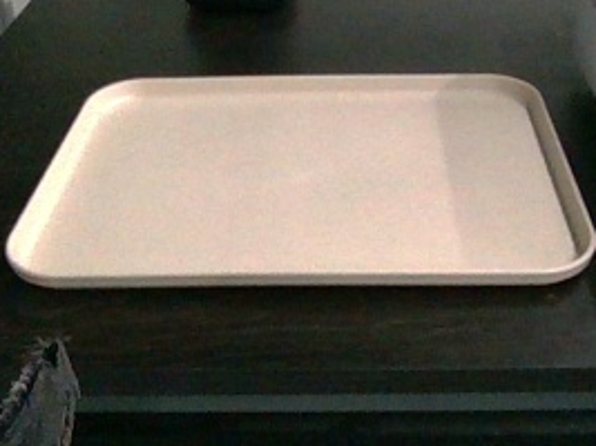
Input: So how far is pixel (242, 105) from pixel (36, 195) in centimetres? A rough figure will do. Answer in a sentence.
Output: The real-world distance between pixel (242, 105) and pixel (36, 195) is approximately 16 centimetres.
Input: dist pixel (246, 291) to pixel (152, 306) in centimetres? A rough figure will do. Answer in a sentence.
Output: The distance from pixel (246, 291) to pixel (152, 306) is 5 centimetres.
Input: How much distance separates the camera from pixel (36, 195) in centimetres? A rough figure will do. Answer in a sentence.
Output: Pixel (36, 195) sits 51 centimetres from the camera.
